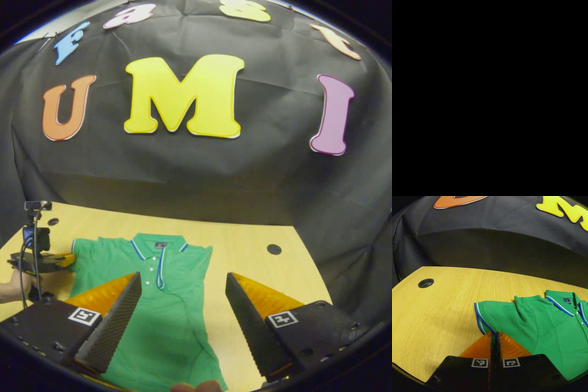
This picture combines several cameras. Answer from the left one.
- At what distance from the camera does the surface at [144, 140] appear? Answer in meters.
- 0.491 m
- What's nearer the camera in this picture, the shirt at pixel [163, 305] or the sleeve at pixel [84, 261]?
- the shirt
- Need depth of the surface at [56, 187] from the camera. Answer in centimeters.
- 60.1 cm
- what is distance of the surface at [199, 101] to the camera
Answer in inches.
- 16.5 in
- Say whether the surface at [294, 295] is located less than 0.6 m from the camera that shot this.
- yes
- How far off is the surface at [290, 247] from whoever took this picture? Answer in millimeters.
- 545 mm
